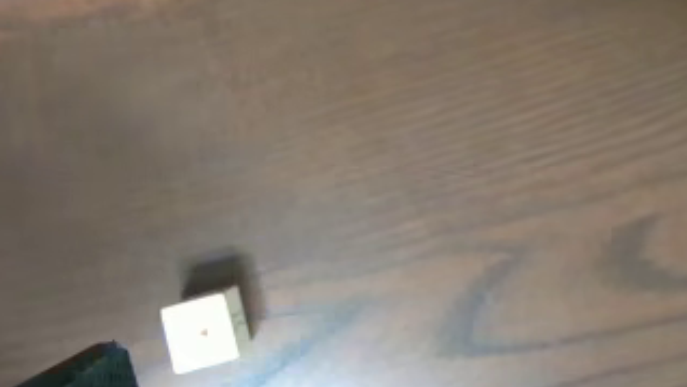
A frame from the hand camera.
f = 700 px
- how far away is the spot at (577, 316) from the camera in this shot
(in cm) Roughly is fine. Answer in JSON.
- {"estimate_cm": 36}
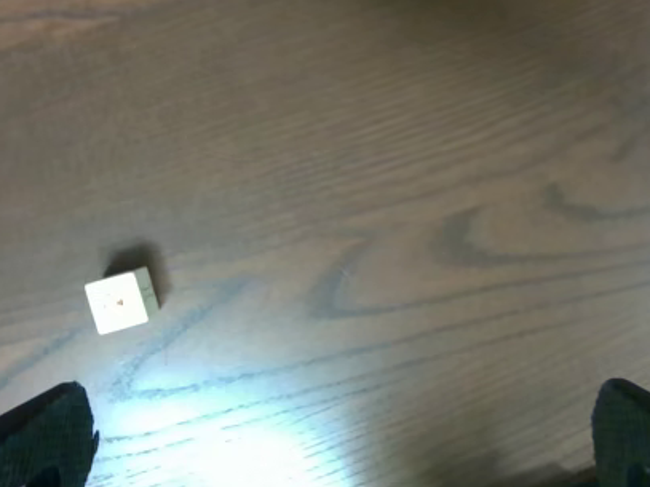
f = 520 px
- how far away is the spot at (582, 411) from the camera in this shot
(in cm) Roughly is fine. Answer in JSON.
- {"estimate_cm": 36}
